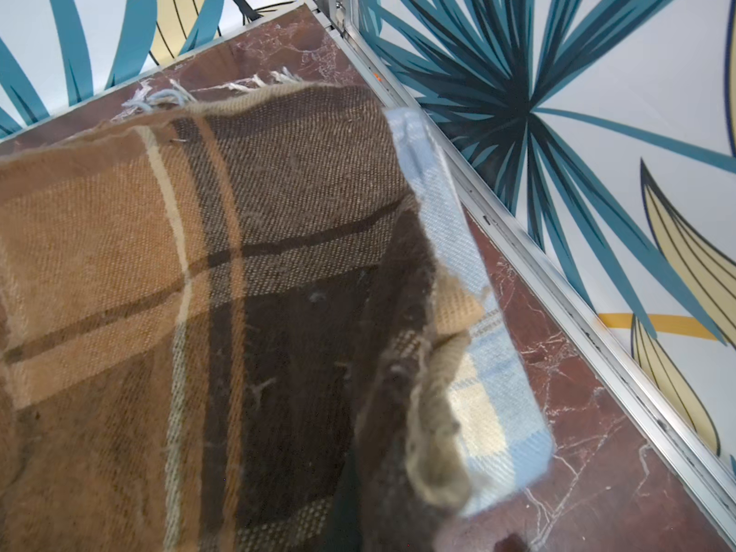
(1) If I'm looking through this camera, how far away is the spot at column 169, row 259 in millimetres?
Solution: 170 mm
(2) Compute the depth of the spot at column 722, row 508 in camera coordinates. Answer in millimetres.
Solution: 235 mm
(3) How far from the camera would you say the spot at column 625, row 173 is in millimetres?
Solution: 196 mm
(4) Tell me the distance from the viewpoint to the spot at column 687, row 412. Answer in millimetres.
Solution: 255 mm
(5) distance from camera to the spot at column 490, row 126 in millimetres?
Solution: 276 mm
(6) For this image, determine the depth of the spot at column 630, row 404. Answer in millimetres.
Solution: 259 mm
(7) What's the camera depth reading for the spot at column 159, row 150 in millimetres?
Solution: 178 mm
